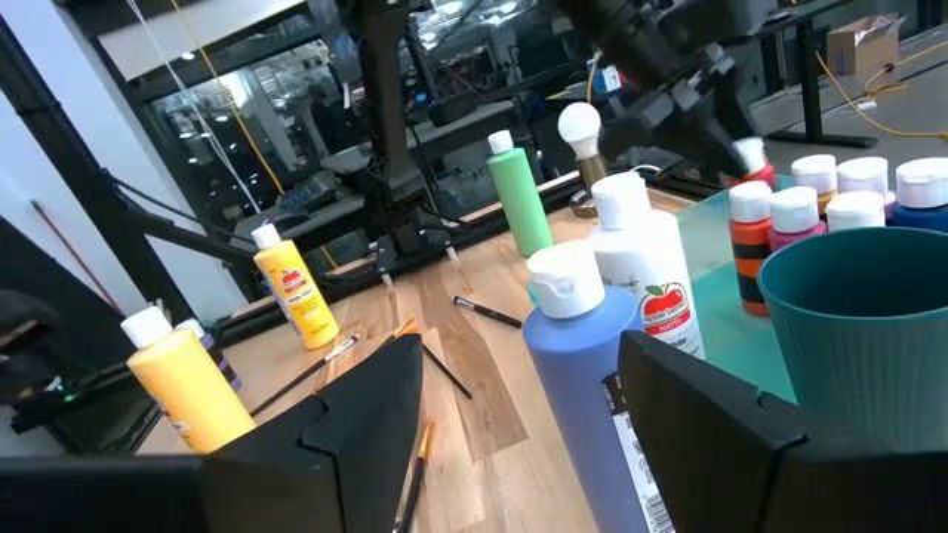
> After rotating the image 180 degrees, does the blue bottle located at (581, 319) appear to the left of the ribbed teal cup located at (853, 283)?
No
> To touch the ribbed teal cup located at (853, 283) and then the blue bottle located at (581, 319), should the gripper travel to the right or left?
Left
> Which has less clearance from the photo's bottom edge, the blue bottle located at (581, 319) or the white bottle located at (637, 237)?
The blue bottle
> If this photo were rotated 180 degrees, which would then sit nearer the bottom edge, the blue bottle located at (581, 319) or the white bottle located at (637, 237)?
The white bottle
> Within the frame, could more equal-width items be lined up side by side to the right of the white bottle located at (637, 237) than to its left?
No
